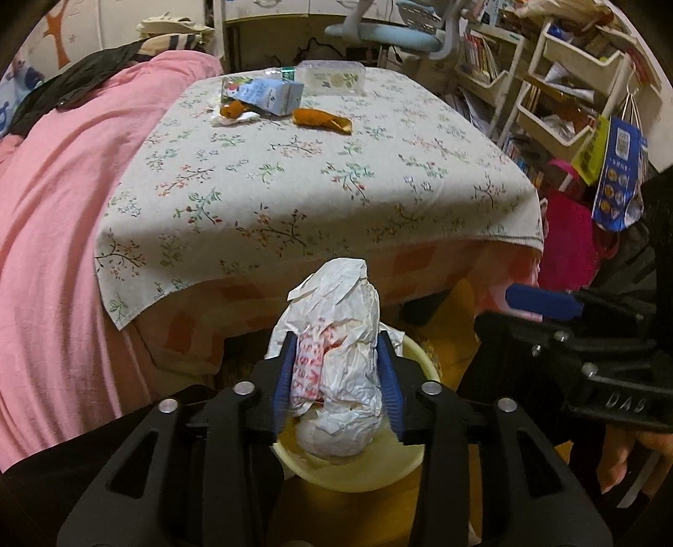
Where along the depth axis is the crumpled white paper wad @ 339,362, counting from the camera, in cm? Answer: 9.1 centimetres
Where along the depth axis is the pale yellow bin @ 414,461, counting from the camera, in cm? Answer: 23.1 centimetres
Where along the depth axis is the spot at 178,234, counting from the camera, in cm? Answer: 18.3 centimetres
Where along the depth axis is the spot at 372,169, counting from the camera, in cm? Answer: 21.8 centimetres
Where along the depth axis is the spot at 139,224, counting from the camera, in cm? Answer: 17.0 centimetres
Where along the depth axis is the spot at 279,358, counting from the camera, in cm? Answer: 9.2 centimetres
